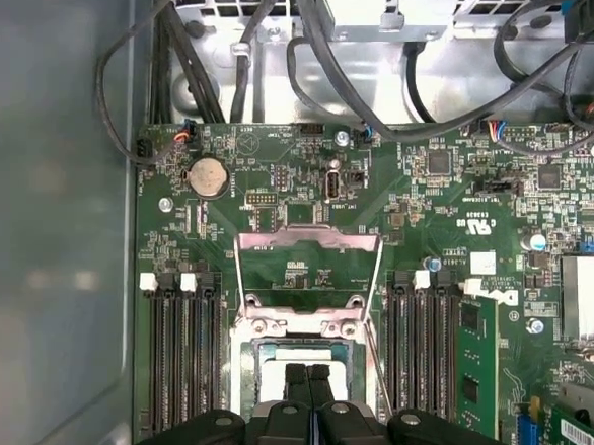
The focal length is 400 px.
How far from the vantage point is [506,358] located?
21.1 cm

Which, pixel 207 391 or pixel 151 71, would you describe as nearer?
pixel 207 391

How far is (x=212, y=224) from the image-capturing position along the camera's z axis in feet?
0.70

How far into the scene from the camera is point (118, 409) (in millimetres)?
196

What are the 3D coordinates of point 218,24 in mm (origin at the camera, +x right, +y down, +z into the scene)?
(-46, -115, 232)

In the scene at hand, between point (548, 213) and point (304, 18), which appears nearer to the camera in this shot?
point (304, 18)

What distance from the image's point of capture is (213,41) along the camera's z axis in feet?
0.78

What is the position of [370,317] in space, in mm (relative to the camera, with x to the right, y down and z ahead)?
(38, 50, 210)

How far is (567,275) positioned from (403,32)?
0.15m

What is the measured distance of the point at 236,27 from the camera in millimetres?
236

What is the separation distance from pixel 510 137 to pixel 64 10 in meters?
0.22

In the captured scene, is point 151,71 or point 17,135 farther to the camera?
point 151,71

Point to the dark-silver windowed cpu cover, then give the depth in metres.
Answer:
(306,242), 0.210 metres

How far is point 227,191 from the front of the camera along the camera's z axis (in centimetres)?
21.5

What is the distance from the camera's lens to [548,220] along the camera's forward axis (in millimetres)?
215

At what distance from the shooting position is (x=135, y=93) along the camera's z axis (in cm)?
21.4

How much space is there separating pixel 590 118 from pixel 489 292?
0.343 feet

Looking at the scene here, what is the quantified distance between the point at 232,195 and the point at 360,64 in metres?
0.11
